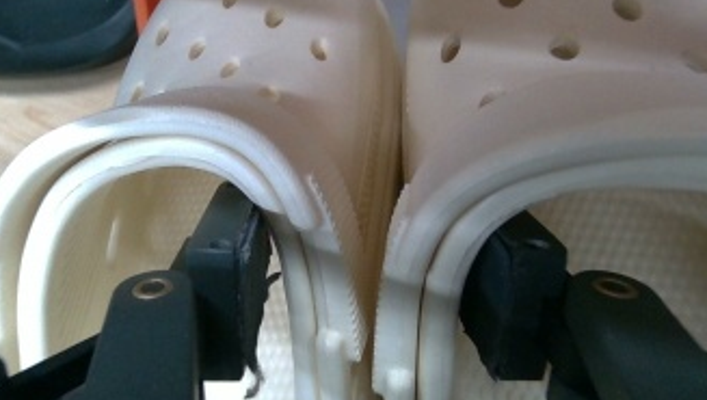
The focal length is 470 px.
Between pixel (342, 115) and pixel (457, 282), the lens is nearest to pixel (457, 282).
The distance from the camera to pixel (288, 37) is 13.2 cm.
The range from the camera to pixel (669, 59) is 9.9 cm.
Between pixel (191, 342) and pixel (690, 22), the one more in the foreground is pixel (191, 342).
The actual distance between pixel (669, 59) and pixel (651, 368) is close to 6.8 cm.
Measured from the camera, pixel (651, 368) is 6.0 cm away.
